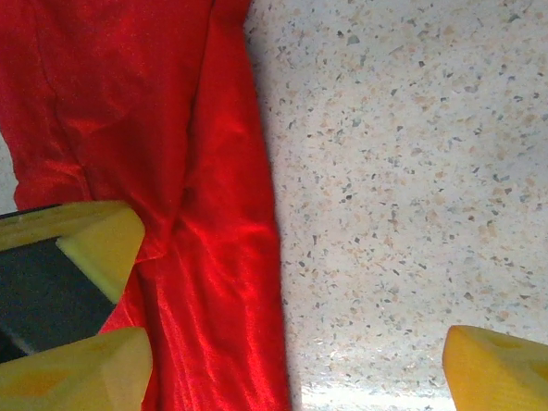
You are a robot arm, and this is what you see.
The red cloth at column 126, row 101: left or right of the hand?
left
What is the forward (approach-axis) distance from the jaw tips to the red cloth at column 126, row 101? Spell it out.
fifteen centimetres
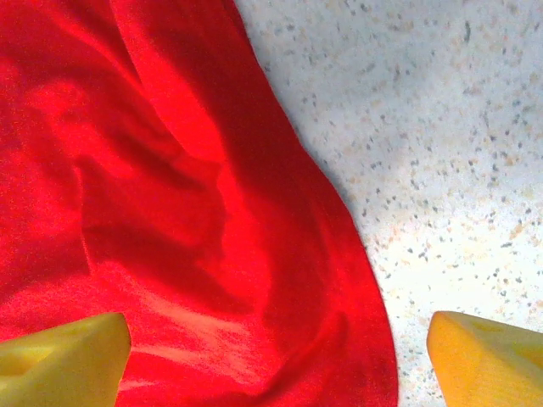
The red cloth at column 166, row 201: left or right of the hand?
left
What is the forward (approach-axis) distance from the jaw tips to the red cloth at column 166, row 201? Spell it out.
ten centimetres
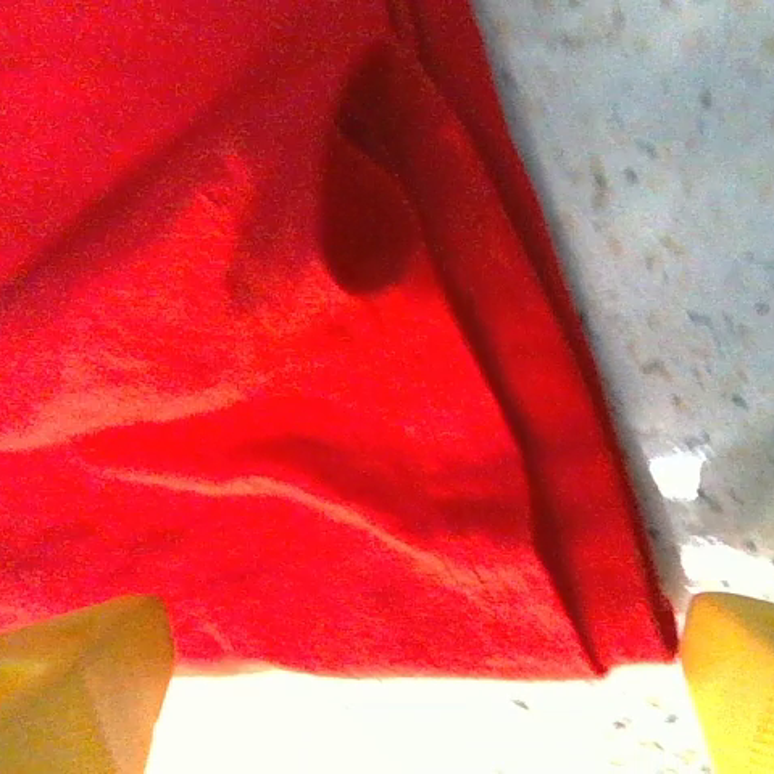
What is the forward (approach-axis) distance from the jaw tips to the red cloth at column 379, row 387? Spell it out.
three centimetres
